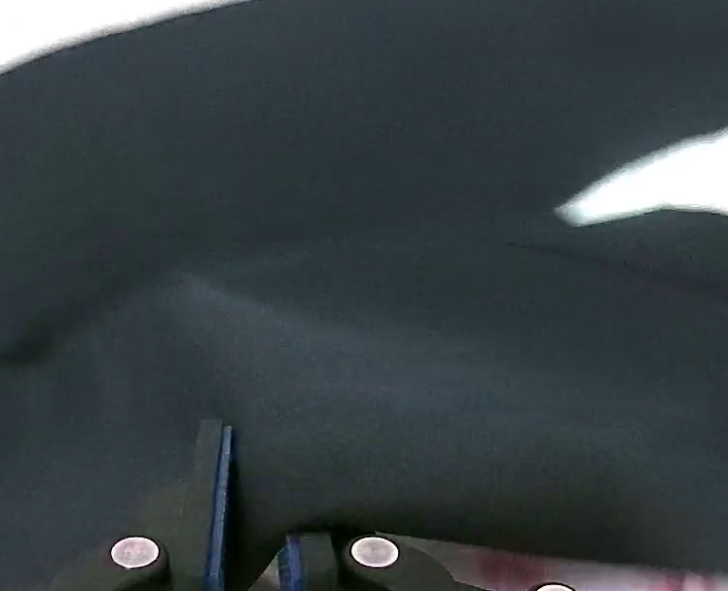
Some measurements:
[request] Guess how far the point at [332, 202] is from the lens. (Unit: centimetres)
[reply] Roughly 29.9 cm.
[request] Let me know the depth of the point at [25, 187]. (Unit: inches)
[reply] The camera is 12.7 in from the point at [25, 187].
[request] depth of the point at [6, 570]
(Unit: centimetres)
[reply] 22.0 cm.
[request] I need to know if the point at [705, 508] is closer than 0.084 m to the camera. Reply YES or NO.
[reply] NO
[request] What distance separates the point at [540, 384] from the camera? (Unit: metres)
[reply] About 0.244 m from the camera.
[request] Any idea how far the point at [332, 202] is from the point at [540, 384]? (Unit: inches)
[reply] I get 5.3 in.
